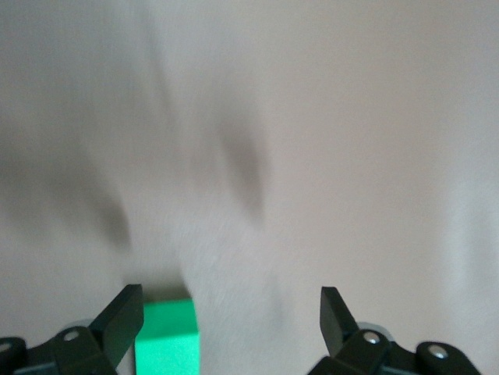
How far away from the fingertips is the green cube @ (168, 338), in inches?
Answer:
approximately 1.7 in
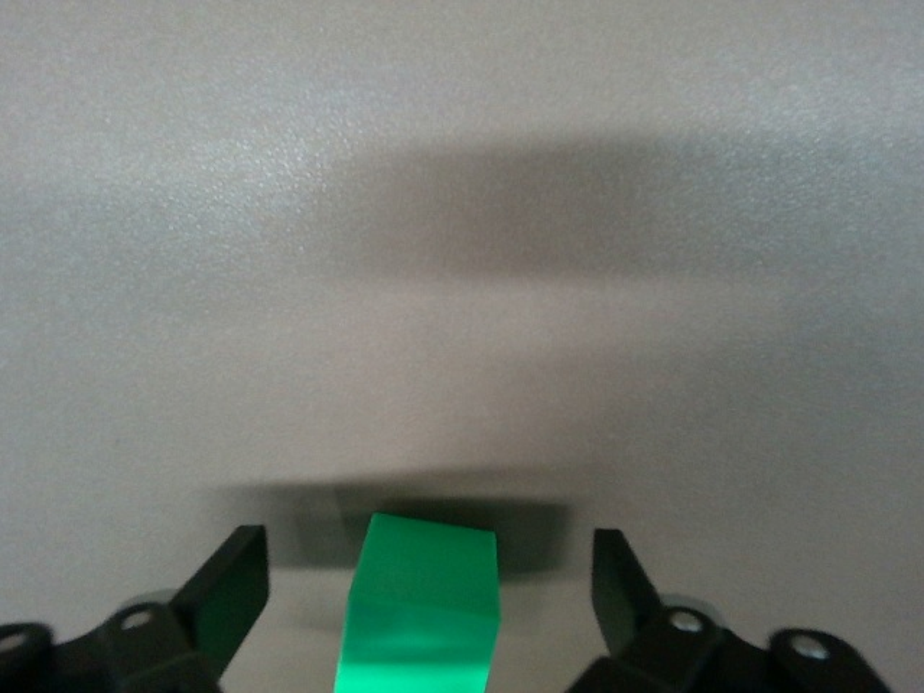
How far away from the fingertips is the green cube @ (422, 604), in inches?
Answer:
approximately 1.6 in
